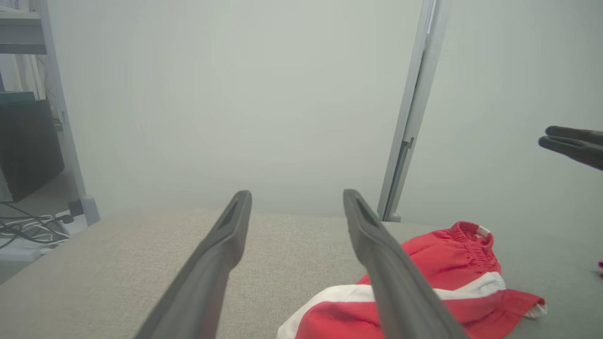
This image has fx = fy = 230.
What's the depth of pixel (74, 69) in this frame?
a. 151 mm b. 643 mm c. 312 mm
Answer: b. 643 mm
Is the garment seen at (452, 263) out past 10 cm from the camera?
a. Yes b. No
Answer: a. Yes
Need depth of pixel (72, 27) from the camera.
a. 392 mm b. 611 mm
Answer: b. 611 mm
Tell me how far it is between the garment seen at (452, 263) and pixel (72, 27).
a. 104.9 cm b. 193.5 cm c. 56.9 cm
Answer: a. 104.9 cm
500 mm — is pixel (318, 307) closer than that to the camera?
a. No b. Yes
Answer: b. Yes
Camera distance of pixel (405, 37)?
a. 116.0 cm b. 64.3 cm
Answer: b. 64.3 cm
